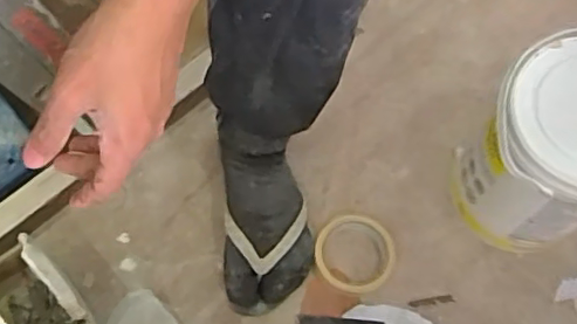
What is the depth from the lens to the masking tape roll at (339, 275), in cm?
81.2
